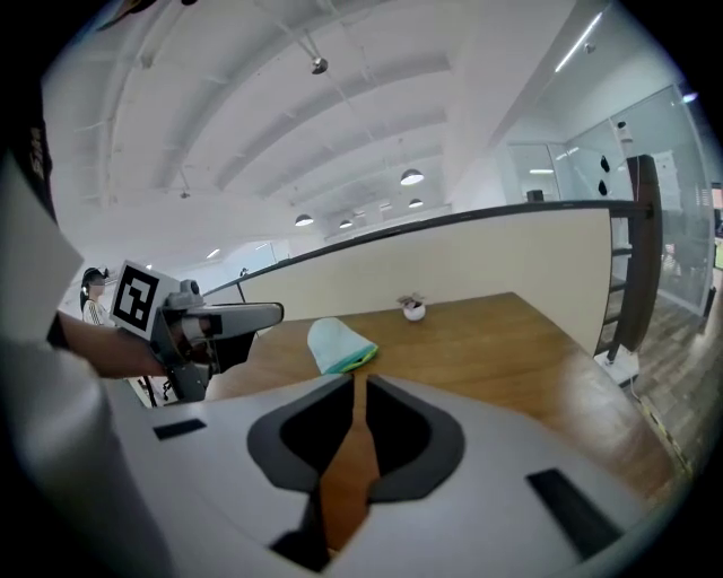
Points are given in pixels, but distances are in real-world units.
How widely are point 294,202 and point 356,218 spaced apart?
2025mm

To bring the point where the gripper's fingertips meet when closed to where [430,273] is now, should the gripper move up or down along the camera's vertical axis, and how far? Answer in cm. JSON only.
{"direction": "up", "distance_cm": 10.5}

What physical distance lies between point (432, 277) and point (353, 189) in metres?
4.88

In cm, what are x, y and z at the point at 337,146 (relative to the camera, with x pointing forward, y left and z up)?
(304.2, 60.1, 312.9)

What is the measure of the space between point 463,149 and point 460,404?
4.24 meters

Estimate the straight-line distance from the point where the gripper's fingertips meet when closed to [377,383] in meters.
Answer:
0.02

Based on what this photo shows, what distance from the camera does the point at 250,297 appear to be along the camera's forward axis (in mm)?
841

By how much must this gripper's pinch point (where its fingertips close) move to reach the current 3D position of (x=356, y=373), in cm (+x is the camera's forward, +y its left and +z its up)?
(22.4, 1.0, -12.0)

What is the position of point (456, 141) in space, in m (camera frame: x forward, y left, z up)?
(2.572, -1.889, 3.033)

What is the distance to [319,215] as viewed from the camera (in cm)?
537.3

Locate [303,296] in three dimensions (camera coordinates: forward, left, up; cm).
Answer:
(72.1, 26.9, -3.1)

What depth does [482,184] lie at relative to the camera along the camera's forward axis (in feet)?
8.54

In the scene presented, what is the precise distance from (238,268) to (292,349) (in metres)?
5.85

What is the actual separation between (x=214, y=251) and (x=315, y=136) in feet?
12.38

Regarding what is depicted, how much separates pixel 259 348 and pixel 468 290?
765 millimetres

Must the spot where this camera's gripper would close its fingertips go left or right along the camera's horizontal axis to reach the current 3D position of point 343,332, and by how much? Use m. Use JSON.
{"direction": "left", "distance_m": 0.043}

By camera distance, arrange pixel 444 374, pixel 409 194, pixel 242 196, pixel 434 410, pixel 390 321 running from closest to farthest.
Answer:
pixel 434 410 → pixel 444 374 → pixel 390 321 → pixel 242 196 → pixel 409 194

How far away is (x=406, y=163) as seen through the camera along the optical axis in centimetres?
374.8

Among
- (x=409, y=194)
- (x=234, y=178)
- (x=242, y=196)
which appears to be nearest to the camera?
(x=234, y=178)

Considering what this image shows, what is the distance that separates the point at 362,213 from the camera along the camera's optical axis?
5291 mm

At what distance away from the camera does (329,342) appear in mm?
375

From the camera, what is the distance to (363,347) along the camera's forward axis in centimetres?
36.0

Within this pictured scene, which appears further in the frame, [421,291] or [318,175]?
[318,175]

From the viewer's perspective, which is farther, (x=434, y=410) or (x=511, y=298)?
(x=511, y=298)

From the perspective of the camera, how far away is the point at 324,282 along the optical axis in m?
0.67

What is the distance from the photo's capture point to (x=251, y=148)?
2404mm

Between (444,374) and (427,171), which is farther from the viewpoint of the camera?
(427,171)
